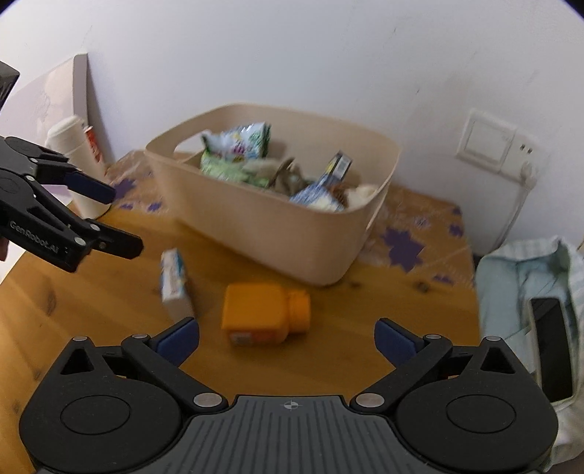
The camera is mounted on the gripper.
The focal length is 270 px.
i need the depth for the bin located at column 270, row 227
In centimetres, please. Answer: Roughly 24.6 cm.
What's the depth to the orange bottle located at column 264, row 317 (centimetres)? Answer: Roughly 22.3 cm.
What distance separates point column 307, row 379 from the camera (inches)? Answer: Roughly 8.5 in.
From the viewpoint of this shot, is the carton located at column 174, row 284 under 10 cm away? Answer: Nope.
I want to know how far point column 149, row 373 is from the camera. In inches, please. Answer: Roughly 2.4 in.
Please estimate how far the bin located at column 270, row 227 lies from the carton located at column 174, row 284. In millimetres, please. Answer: Roughly 106 mm.
